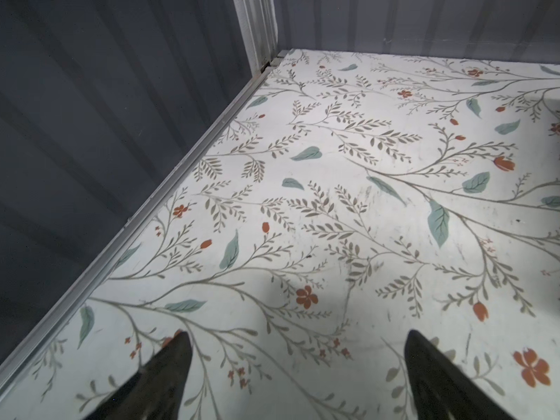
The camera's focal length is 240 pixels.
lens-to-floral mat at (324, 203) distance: 20.2 cm
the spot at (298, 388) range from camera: 13.4 cm
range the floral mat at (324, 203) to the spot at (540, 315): 15.1 cm
